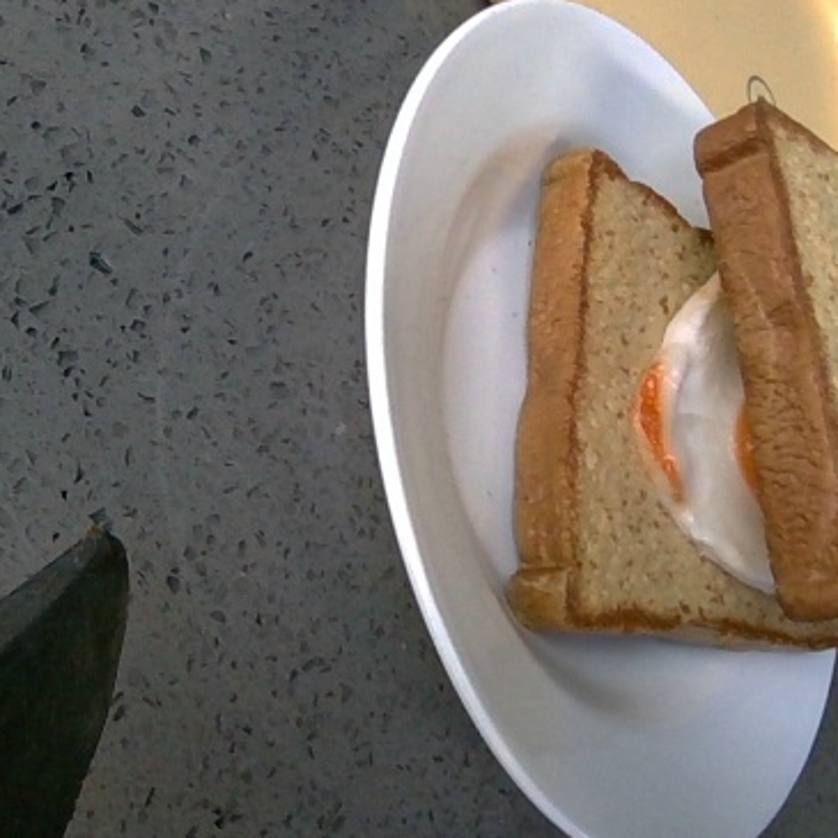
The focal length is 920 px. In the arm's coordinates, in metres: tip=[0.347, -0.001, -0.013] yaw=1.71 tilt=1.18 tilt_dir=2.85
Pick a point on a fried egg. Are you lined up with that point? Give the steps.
Fried egg: pixel (705, 432)
Going straight down, the gripper lands at: (151, 639)
Gap right in the image ≈ 0.109 m
Gap up in the image ≈ 0.057 m
Image right, in the arm's axes = (cos(yaw), sin(yaw)) = (cos(1.71), sin(1.71)) = (-0.139, 0.990)
Image up, in the arm's axes = (-sin(yaw), cos(yaw)) = (-0.990, -0.139)
Move = gap right × image right + gap up × image up = 0.109 × (-0.139, 0.990) + 0.057 × (-0.990, -0.139) = (-0.072, 0.100) m
New position = tip + move = (0.347, -0.001) + (-0.072, 0.100) = (0.275, 0.099) m
Length of the move = √((-0.072)² + 0.100²) = 0.123 m
Lined up (within 0.02 m)? 0.123 ≥ 0.02, so no
